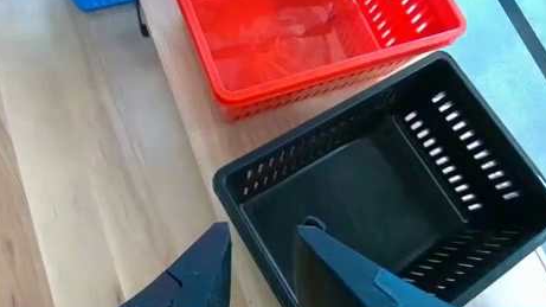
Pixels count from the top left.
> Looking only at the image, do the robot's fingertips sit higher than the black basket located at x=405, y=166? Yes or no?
no
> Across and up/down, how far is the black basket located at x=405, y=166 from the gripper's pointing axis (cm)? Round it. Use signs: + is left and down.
[-12, 4]
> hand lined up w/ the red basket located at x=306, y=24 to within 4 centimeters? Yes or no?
no
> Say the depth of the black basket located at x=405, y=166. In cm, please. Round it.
28
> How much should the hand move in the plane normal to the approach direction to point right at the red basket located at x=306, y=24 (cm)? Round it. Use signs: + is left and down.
[-5, -6]
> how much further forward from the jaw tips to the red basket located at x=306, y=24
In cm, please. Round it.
24
